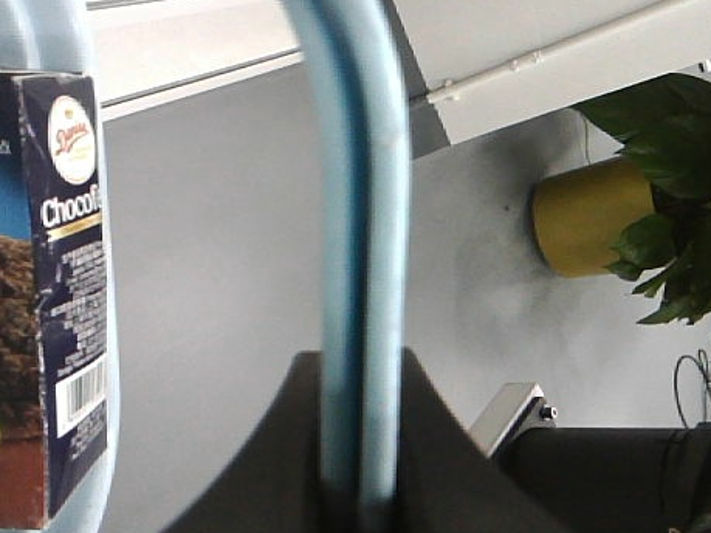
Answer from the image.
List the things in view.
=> Blue handle, printed food box, potted plant, grey floor, black cylindrical object, thin cable
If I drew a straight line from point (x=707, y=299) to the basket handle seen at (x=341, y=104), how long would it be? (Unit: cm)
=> 159.2 cm
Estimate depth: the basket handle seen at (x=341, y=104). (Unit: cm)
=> 9.0 cm
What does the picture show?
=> A pale blue curved handle crosses the view close to the camera, with a dark printed food box on the left and a potted plant on the grey floor at the right.
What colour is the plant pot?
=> The plant pot is mustard yellow.
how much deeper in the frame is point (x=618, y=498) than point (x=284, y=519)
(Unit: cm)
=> 28.6 cm
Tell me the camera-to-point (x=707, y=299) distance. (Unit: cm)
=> 152.2 cm
